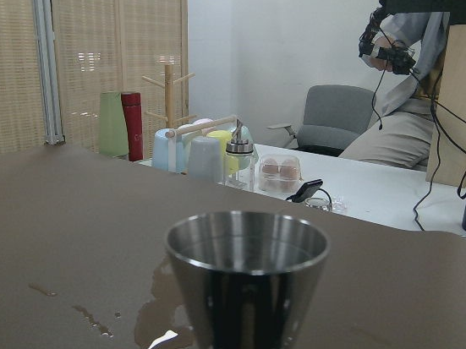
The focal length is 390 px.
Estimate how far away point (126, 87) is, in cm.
176.6
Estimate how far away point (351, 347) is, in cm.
31.7
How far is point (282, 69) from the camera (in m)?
2.533
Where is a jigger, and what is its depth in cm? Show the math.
Position in the image: (239, 308)
Opposite edges: (179, 287), (315, 287)
Apparent size = 315 - 179 = 136 px
Physical size ≈ 7.5 cm
Distance = focal length × physical size / apparent size = 390 × 7.5 / 136 = 21.5 cm
